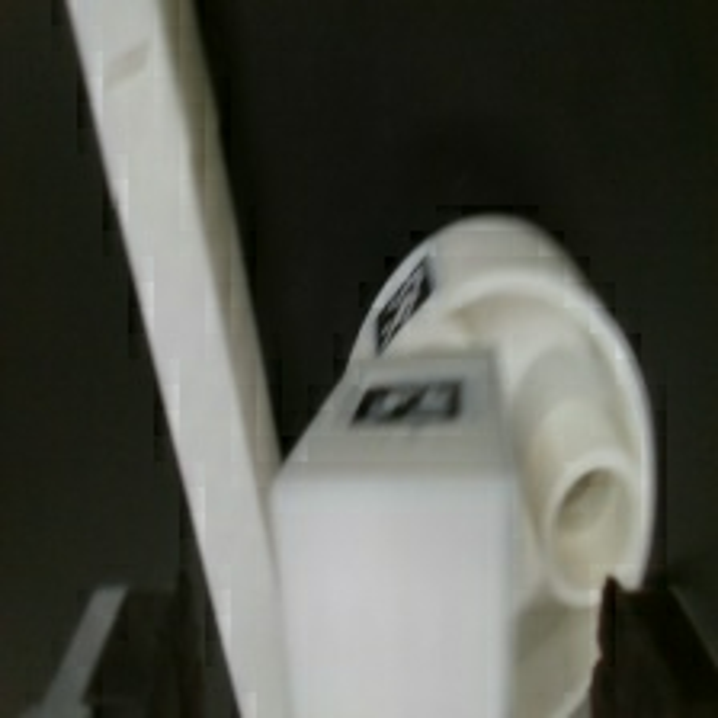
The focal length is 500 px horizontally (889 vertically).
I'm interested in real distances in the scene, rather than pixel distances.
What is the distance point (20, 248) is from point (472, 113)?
0.482 ft

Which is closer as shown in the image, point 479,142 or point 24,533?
point 479,142

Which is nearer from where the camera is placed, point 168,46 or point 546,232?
point 168,46

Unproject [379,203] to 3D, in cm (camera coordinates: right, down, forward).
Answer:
(0.5, -2.7, 16.4)

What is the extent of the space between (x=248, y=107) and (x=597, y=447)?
12.1cm

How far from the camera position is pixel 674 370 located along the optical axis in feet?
0.585

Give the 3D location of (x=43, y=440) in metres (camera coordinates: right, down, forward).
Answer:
(-0.113, 0.017, 0.179)

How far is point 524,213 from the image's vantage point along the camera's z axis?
6.50 inches

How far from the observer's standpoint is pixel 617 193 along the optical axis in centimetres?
16.4

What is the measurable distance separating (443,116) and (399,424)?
3.53 inches

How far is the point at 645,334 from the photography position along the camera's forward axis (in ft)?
0.574

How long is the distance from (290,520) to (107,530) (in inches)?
5.68

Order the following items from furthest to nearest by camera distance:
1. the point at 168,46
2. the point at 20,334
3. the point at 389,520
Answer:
the point at 20,334 > the point at 168,46 > the point at 389,520

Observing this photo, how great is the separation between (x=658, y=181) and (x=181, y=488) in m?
0.173

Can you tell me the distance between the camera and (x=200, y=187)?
13.5 centimetres

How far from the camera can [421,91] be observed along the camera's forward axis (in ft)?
0.513

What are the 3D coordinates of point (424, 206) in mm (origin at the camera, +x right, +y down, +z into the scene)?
(20, -27, 164)

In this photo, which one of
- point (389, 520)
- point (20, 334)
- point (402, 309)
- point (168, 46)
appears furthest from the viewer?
point (20, 334)

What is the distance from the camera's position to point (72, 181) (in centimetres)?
16.0

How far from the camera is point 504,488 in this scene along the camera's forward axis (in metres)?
0.066

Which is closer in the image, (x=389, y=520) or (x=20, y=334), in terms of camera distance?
(x=389, y=520)

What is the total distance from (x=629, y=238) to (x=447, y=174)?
0.204ft

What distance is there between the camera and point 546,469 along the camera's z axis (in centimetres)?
16.1
